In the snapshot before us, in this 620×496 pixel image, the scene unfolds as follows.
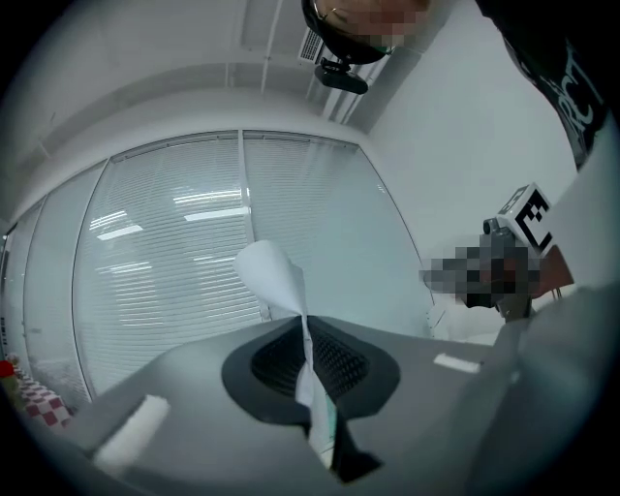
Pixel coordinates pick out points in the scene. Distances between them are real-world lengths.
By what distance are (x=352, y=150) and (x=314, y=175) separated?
0.577 metres

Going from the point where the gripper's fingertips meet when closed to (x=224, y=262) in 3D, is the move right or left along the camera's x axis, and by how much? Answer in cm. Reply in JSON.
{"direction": "left", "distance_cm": 34.3}

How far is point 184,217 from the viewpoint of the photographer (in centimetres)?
51.2

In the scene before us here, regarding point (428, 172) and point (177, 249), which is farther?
point (428, 172)

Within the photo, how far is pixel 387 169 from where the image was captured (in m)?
1.157

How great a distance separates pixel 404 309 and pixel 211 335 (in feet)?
3.185

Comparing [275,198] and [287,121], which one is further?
[287,121]

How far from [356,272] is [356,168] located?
2.646 ft

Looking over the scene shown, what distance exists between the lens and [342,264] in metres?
0.706

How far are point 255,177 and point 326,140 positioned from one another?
705 millimetres

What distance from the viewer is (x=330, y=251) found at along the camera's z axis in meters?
0.709

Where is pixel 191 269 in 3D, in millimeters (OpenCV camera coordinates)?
(-454, 83, 468)

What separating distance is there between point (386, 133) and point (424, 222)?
0.951 m

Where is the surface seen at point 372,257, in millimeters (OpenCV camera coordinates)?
(350, 51, 780)

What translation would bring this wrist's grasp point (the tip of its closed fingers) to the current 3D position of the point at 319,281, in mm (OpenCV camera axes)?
(34, 96, 533)

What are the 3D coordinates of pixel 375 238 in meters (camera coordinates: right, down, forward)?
(0.392, -0.056, 0.829)

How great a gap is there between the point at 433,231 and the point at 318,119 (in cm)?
135.0

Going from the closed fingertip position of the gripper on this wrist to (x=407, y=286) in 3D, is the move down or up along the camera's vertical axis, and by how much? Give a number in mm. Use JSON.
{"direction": "down", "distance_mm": 186}

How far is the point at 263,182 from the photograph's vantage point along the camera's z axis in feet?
2.329

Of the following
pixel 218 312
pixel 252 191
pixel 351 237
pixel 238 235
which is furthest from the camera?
pixel 351 237

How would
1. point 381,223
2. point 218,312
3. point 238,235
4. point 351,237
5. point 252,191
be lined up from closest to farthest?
point 218,312 < point 238,235 < point 252,191 < point 351,237 < point 381,223

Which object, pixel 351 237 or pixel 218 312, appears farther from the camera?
pixel 351 237

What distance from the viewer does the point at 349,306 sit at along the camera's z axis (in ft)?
2.131

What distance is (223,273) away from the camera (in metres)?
0.509

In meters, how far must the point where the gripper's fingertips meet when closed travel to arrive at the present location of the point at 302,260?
0.540

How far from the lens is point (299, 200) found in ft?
2.453

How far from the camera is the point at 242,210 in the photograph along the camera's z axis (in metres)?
0.617
